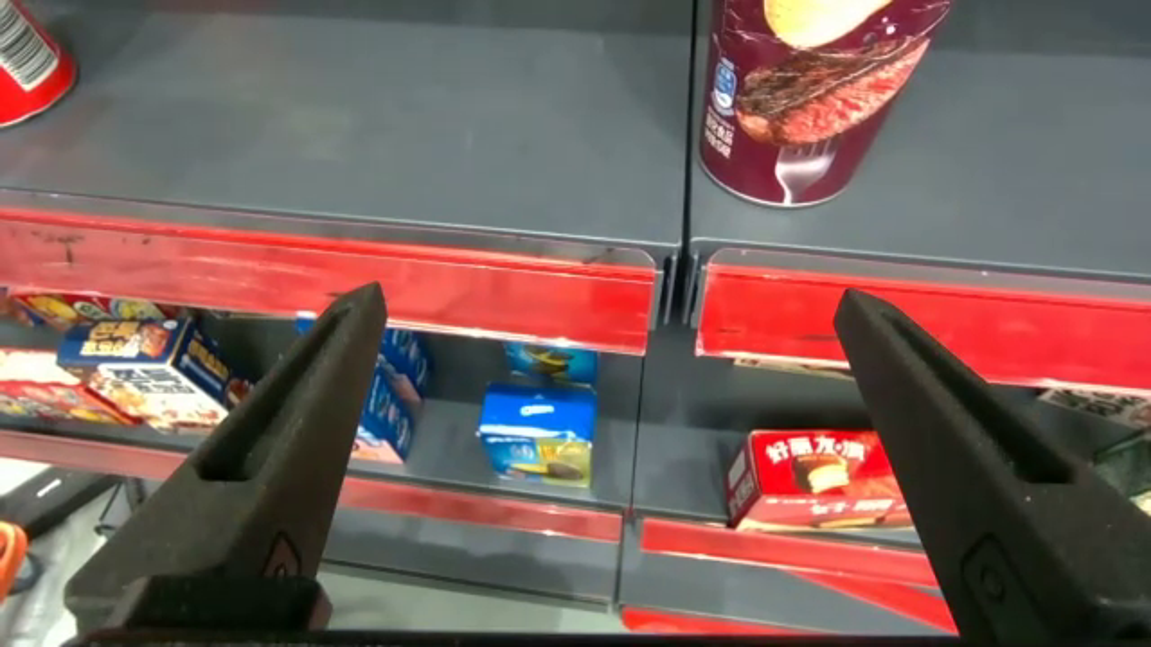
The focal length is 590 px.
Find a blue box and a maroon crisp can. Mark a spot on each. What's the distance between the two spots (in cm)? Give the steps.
Blue box: pixel (536, 421), depth ≈ 49.5 cm
Maroon crisp can: pixel (813, 60), depth ≈ 18.8 cm
Offset in the image plane ≈ 20.0 cm
Depth offset = 49.5 - 18.8 = 30.7 cm
Distance = √(offset in the image plane² + depth offset²) = √(20.0² + 30.7²) = 36.6 cm
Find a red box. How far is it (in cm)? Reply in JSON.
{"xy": [810, 475], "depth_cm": 47.8}
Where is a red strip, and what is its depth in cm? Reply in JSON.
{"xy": [677, 538], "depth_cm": 57.9}
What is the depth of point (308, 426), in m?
0.087
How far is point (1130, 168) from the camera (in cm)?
23.9
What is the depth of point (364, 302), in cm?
11.2
